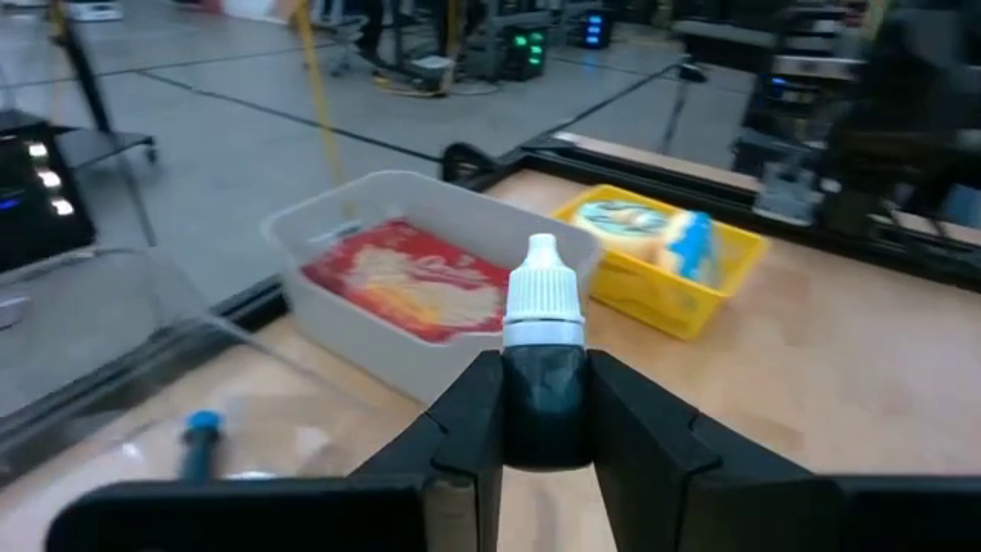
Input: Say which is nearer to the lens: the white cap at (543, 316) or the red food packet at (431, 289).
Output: white cap
